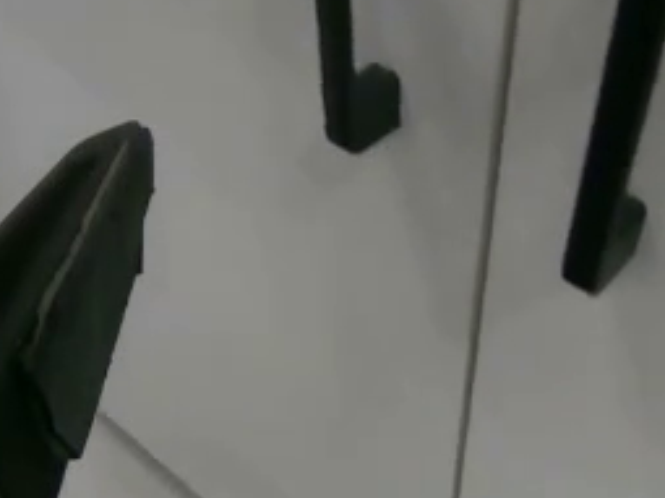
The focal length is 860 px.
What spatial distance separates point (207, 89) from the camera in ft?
1.094

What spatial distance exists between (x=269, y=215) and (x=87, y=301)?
25.5 cm

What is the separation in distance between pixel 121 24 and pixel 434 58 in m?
0.170

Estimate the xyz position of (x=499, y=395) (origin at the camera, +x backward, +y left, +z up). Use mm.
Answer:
(-310, -61, -52)

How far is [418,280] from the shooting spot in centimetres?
30.5

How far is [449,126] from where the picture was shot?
0.245 m

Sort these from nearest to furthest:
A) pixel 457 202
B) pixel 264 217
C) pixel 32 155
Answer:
pixel 457 202, pixel 264 217, pixel 32 155

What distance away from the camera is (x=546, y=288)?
0.838 ft

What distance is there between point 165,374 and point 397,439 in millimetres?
245

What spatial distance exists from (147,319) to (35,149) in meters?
0.124

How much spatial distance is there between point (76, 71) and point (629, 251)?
28.9 centimetres

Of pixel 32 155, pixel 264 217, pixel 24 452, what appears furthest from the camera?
pixel 32 155

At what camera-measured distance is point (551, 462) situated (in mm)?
310

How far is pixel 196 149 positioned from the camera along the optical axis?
14.46 inches

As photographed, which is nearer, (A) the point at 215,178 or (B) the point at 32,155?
(A) the point at 215,178

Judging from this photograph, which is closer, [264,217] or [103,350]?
[103,350]

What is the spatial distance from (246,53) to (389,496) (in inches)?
9.48

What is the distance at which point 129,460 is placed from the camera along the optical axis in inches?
33.79

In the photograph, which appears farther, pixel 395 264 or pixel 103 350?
pixel 395 264

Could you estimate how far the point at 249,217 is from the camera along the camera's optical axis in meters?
0.371

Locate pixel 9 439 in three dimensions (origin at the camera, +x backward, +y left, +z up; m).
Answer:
(-0.086, 0.031, -0.018)

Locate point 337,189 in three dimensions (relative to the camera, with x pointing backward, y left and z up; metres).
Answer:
(-0.307, -0.002, 0.022)

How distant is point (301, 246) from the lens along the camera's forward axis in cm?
35.2
